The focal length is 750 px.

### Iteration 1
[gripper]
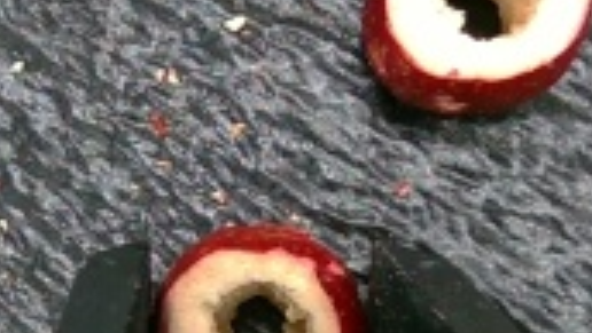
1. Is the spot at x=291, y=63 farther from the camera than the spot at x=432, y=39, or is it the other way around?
The spot at x=291, y=63 is farther.

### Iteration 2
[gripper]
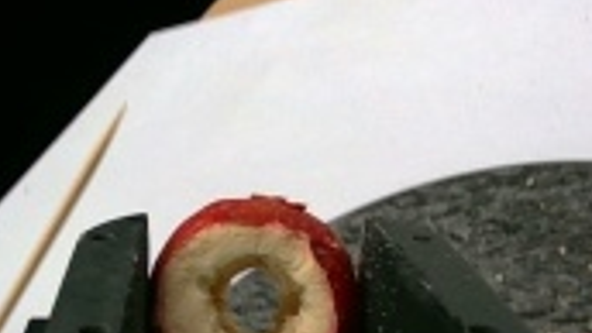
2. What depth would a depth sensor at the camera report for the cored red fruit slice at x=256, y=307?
Its depth is about 241 mm.
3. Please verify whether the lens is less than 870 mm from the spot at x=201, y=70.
yes
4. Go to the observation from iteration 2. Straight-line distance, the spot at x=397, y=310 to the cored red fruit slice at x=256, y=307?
Roughly 154 mm in a straight line.

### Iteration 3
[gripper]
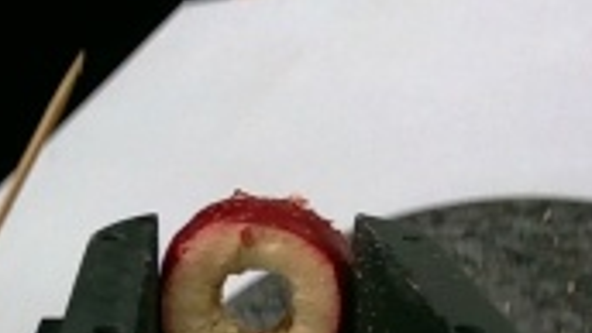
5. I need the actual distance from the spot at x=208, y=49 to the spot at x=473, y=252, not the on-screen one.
I'd say 340 mm.
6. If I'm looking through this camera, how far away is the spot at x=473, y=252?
Maybe 234 mm.

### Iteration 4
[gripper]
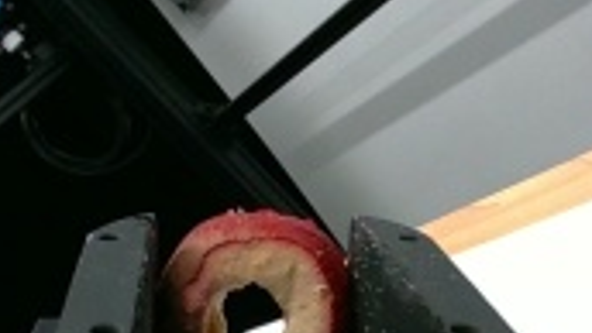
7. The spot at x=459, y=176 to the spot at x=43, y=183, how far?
864 mm
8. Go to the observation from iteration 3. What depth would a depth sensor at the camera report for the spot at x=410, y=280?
Estimated at 86 mm.

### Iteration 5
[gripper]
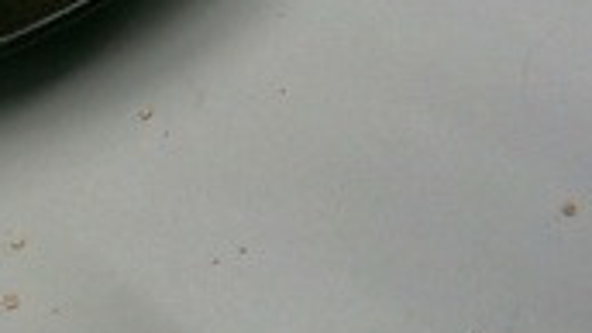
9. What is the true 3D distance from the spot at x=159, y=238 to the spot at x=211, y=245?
Roughly 10 mm.
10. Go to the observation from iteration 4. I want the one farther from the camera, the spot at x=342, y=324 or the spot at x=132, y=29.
My answer is the spot at x=132, y=29.
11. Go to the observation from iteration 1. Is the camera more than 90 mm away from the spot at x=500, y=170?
yes
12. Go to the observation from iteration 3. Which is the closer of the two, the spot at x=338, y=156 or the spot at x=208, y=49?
the spot at x=338, y=156
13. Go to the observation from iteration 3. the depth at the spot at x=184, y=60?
Its depth is about 543 mm.
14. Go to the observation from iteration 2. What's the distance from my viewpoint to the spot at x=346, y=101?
Estimated at 362 mm.
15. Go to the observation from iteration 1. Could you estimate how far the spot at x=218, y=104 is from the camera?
Roughly 123 mm.
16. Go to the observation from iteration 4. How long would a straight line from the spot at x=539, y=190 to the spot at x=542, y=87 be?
It comes to 1056 mm.
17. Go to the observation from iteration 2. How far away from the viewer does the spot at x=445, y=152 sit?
289 mm, roughly.
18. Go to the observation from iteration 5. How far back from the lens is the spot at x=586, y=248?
About 134 mm.
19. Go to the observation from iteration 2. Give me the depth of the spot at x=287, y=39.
The camera is 464 mm from the spot at x=287, y=39.
